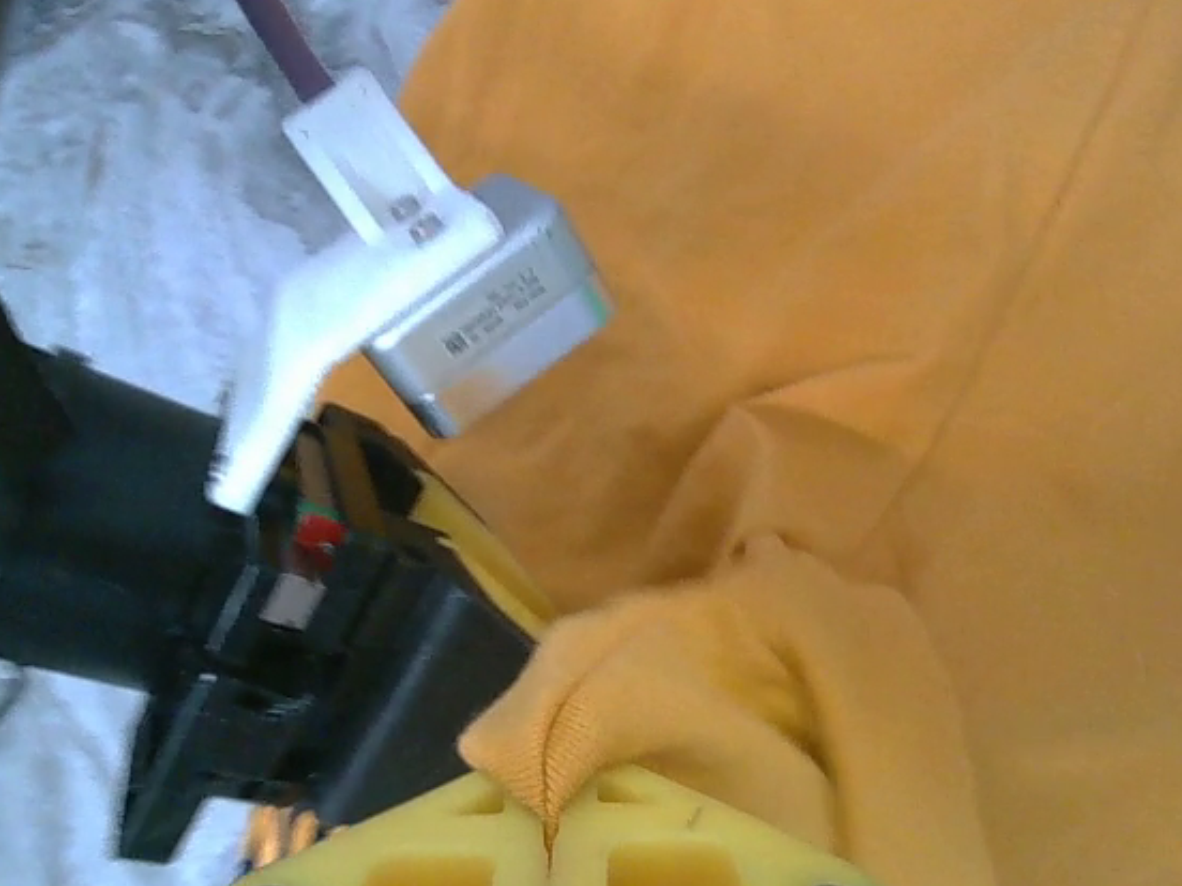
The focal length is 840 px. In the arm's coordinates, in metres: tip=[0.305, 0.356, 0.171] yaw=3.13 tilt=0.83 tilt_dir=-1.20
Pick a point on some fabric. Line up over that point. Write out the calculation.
Fabric: pixel (864, 508)
Where the gripper would land: (758, 767)
Error right in the picture ≈ 0.035 m
Error up in the picture ≈ 0.067 m
Picture right, in the arm's axes = (cos(yaw), sin(yaw)) = (cos(3.13), sin(3.13)) = (-1.000, 0.012)
Picture up, in the arm's axes = (-sin(yaw), cos(yaw)) = (-0.012, -1.000)
Move = error right × picture right + error up × picture up = 0.035 × (-1.000, 0.012) + 0.067 × (-0.012, -1.000) = (-0.036, -0.067) m
New position = tip + move = (0.305, 0.356) + (-0.036, -0.067) = (0.269, 0.289) m
Distance to move = √((-0.036)² + (-0.067)²) = 0.076 m
Lined up to begin with (within 0.02 m)? 0.076 ≥ 0.02, so no
